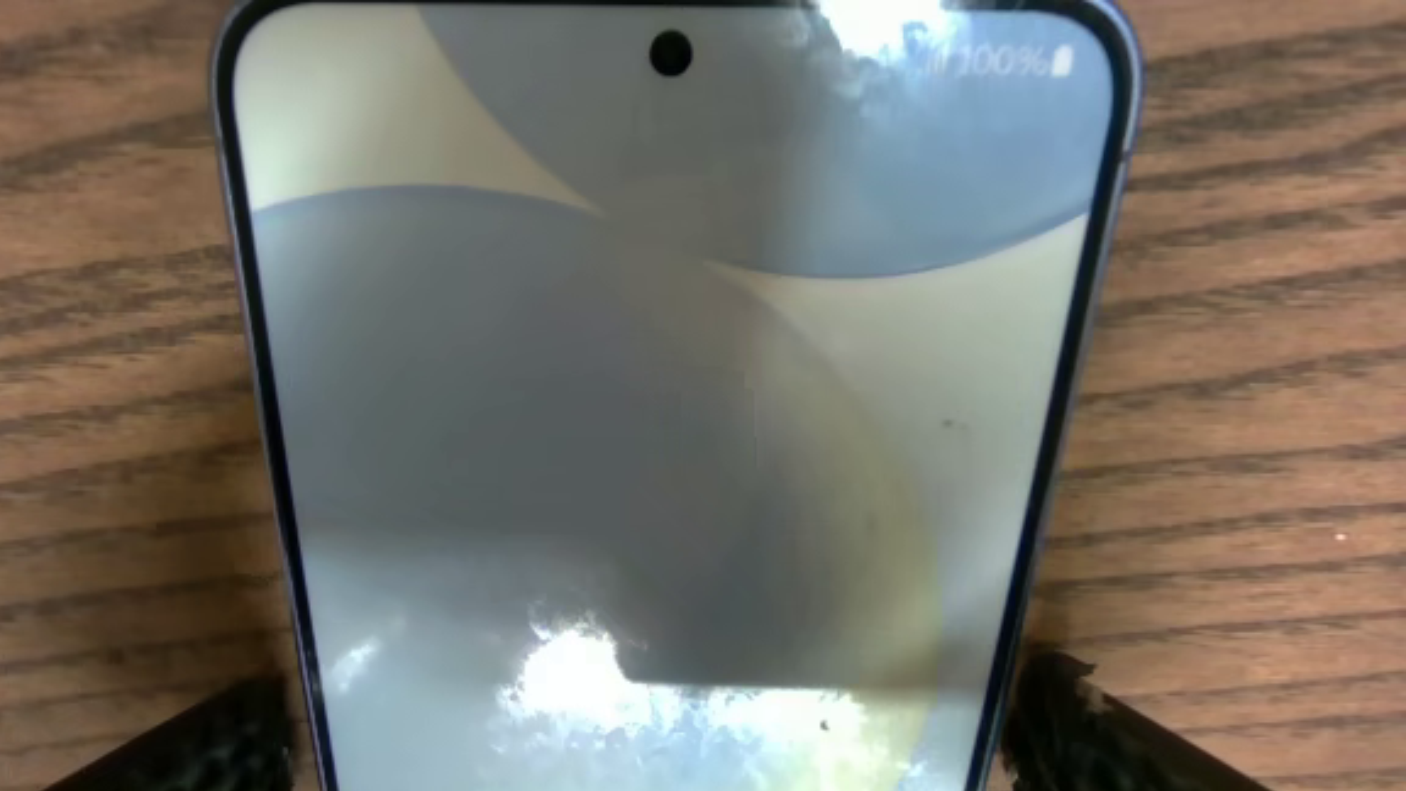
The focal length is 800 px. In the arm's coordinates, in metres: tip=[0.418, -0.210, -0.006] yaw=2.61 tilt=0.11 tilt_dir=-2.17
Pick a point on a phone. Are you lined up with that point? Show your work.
Phone: at (670, 245)
Where the gripper would land: (619, 721)
Error right in the picture ~ 0.004 m
Error up in the picture ~ 0.057 m
Picture right, in the arm's axes = (cos(yaw), sin(yaw)) = (cos(2.61), sin(2.61)) = (-0.862, 0.507)
Picture up, in the arm's axes = (-sin(yaw), cos(yaw)) = (-0.507, -0.862)
Move = error right * picture right + error up * picture up = 0.004 * (-0.862, 0.507) + 0.057 * (-0.507, -0.862) = (-0.032, -0.047) m
Target = tip + move = (0.418, -0.210) + (-0.032, -0.047) = (0.386, -0.257) m
Length of the move = sqrt((-0.032)**2 + (-0.047)**2) = 0.057 m
Lined up (within 0.02 m)? 0.057 >= 0.02, so no
